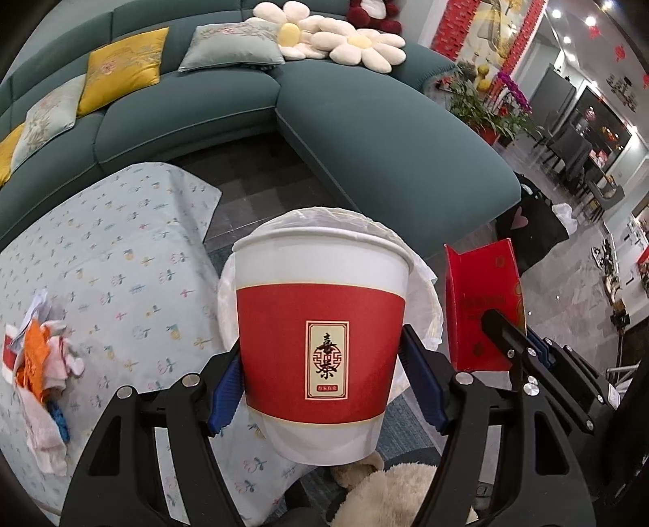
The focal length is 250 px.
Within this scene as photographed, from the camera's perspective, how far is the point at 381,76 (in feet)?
2.950

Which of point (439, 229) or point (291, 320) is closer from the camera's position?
point (291, 320)

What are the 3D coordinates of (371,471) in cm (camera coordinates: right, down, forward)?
(11.7, 52.8, 46.3)

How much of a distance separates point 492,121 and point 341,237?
1.799 metres

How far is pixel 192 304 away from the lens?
251 mm

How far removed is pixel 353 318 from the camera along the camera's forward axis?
82 mm

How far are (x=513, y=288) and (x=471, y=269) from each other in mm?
34

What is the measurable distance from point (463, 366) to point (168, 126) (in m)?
0.922

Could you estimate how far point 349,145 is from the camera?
0.571 meters

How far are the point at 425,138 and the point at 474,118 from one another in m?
1.077

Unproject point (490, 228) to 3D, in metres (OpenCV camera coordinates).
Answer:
(0.905, -0.196, 1.151)

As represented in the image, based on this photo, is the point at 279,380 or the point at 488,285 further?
the point at 488,285

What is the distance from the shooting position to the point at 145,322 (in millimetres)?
226

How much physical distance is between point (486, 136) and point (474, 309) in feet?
5.888

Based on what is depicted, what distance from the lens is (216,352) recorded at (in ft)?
0.758

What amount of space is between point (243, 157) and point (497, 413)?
1.206 m

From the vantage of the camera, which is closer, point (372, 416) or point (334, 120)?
point (372, 416)

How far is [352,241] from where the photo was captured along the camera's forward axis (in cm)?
8.5

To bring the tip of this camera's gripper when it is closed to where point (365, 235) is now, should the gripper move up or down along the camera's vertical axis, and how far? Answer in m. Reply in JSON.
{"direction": "up", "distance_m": 0.045}

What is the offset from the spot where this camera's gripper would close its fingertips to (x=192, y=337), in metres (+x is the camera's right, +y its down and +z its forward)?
(-0.142, 0.044, 0.102)

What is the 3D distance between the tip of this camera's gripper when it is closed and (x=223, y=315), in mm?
136

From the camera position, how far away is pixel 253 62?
28.05 inches

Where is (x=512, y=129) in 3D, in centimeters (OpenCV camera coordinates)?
(183.4, -132.2, 167.1)

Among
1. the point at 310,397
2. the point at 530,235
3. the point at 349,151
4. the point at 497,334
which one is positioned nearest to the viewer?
the point at 310,397

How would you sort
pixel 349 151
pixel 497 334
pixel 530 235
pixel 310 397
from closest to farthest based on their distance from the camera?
pixel 310 397 → pixel 497 334 → pixel 349 151 → pixel 530 235

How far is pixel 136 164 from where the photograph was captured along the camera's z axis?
351 millimetres

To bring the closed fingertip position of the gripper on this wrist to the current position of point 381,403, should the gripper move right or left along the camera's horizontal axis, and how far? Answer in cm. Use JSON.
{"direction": "right", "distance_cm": 2.3}
